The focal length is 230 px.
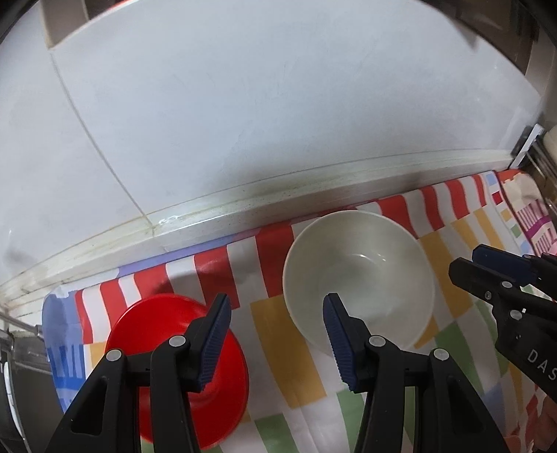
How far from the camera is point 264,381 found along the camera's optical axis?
163 mm

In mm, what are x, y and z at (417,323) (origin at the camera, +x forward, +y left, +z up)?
(142, -110, -75)

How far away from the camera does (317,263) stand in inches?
7.73

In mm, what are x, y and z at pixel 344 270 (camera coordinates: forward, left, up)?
(202, -61, -41)

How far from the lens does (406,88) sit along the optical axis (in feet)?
0.520

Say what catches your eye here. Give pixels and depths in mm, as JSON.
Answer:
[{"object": "white bowl", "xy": [359, 281], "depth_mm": 201}]

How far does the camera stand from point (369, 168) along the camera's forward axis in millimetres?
236

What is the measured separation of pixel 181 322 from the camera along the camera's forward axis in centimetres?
15.4

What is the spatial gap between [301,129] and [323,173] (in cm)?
6.2

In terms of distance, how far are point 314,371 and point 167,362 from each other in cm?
15.1

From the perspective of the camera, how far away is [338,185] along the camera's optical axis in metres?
0.232

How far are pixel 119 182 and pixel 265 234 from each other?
149 millimetres

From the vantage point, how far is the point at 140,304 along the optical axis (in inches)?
5.68

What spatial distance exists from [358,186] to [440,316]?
0.559 ft

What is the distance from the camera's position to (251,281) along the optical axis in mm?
215

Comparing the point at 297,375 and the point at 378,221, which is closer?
the point at 297,375

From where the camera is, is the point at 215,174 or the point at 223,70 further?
the point at 215,174

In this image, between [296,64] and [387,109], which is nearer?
[296,64]
